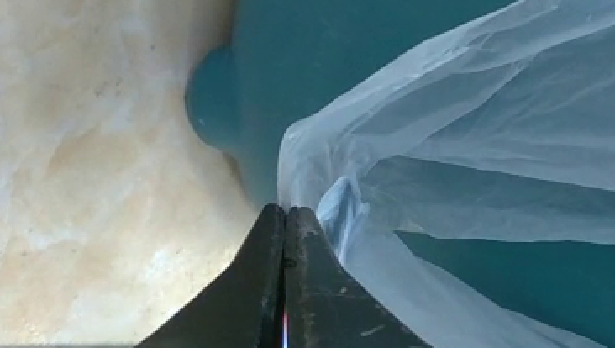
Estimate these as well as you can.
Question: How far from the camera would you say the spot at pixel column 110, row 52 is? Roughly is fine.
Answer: ~21 centimetres

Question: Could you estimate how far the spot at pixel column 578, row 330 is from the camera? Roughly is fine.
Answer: ~15 centimetres

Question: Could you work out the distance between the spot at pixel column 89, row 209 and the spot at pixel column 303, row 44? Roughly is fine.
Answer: ~8 centimetres

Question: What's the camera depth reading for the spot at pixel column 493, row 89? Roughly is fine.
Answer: ~15 centimetres

